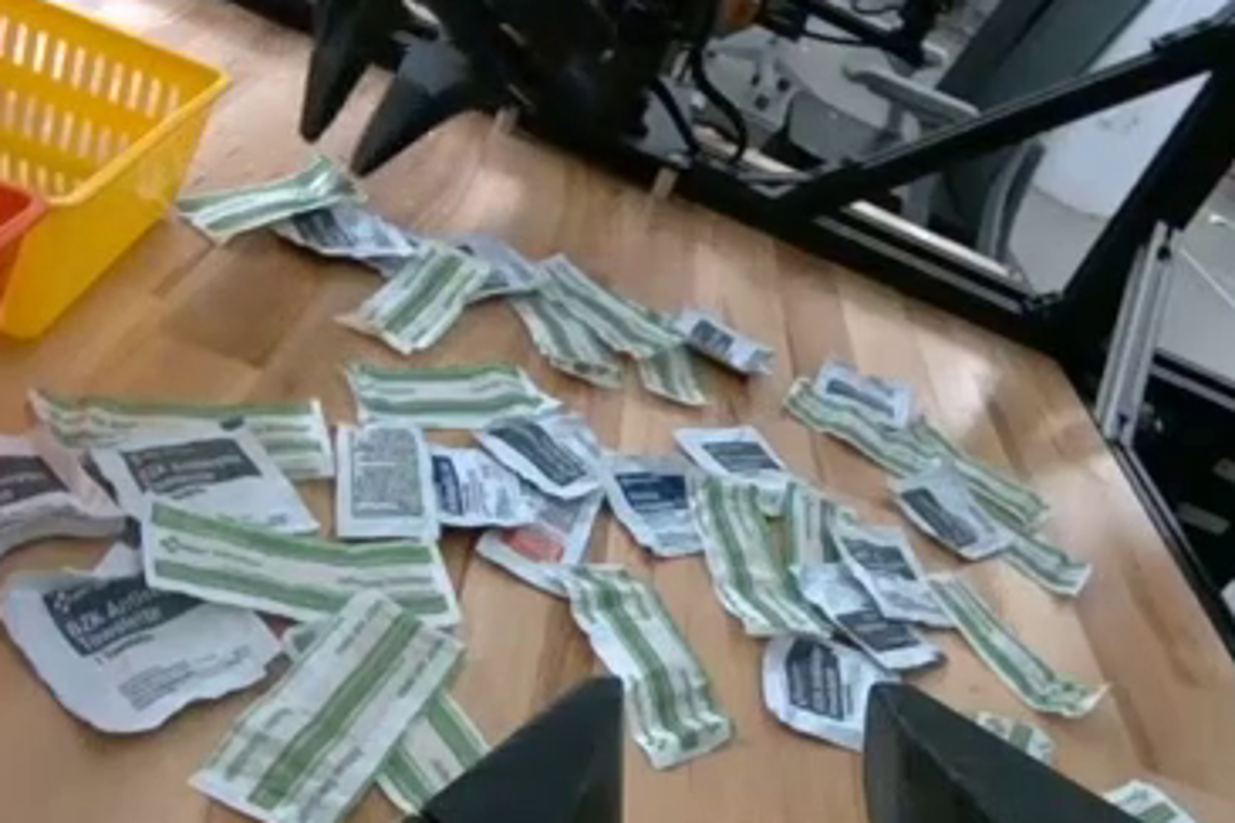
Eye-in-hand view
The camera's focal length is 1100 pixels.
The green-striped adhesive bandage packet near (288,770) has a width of 34 millimetres.
